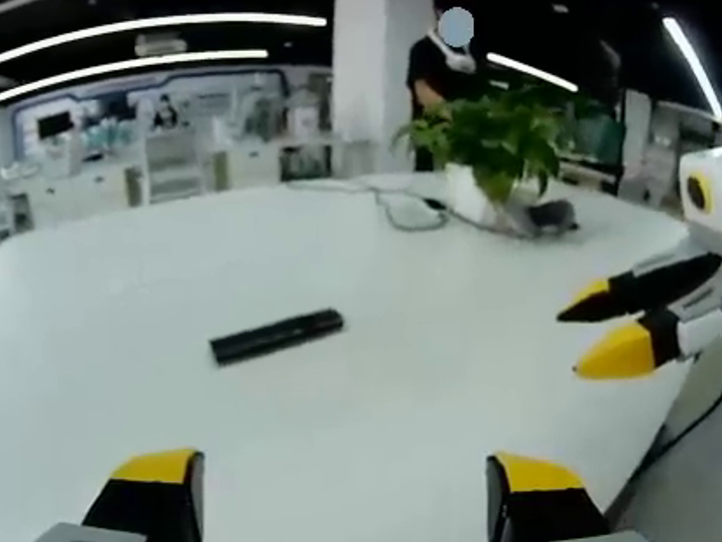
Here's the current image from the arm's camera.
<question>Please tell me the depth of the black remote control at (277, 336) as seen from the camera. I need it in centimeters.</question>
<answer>Approximately 37.7 cm.</answer>
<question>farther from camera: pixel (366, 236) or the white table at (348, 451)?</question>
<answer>Pixel (366, 236) lies farther out.</answer>
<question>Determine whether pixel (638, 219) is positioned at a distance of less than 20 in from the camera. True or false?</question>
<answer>False</answer>
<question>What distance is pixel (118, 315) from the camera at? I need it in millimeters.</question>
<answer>The camera is 407 mm from pixel (118, 315).</answer>
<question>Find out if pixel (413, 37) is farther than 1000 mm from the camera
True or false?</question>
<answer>True</answer>
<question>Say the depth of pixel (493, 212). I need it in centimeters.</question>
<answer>The depth is 76.9 cm.</answer>
